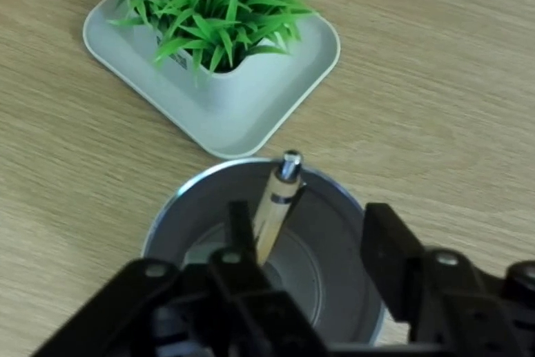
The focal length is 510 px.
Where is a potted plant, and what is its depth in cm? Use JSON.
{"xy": [208, 12], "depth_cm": 24.3}
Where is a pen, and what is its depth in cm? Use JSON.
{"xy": [285, 179], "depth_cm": 17.5}
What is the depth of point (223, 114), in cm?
29.9
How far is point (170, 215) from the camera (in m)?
0.180
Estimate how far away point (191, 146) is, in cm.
29.9
